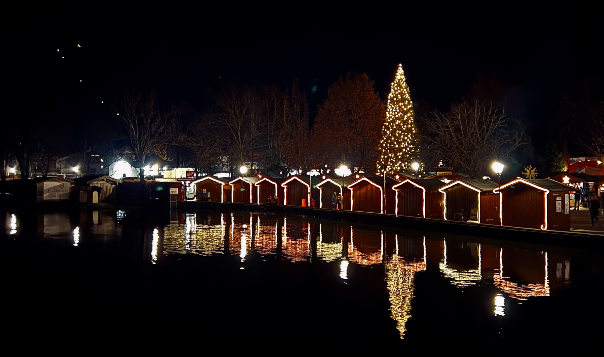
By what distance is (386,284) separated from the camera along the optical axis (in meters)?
16.2

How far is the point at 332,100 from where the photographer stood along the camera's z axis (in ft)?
173

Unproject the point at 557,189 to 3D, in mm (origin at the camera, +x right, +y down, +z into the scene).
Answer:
(12007, 520, 26156)

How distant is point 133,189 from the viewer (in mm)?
58562

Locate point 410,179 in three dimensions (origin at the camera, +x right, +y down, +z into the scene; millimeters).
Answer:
(6783, 72, 34656)

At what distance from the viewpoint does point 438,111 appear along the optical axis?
76.6m

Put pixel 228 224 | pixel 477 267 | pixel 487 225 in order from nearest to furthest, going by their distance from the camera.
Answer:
pixel 477 267, pixel 487 225, pixel 228 224

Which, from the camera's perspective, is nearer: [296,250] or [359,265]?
[359,265]

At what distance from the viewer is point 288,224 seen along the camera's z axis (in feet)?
116

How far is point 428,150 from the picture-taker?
223 feet

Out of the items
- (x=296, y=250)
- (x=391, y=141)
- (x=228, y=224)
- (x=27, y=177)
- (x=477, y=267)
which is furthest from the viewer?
(x=27, y=177)

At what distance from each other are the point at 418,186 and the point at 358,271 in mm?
16613

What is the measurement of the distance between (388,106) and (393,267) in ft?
115

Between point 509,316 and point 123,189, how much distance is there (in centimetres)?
5194

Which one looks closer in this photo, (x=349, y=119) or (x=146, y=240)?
(x=146, y=240)

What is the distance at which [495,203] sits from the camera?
29.2 metres

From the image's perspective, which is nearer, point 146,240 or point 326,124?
point 146,240

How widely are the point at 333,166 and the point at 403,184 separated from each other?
2228 centimetres

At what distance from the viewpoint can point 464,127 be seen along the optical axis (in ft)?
176

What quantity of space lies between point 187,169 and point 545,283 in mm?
66706

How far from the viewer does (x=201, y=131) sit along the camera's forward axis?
226 ft

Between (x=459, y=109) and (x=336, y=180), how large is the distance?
16.4 meters

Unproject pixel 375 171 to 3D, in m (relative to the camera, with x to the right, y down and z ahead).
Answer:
(7.24, -0.70, 54.97)
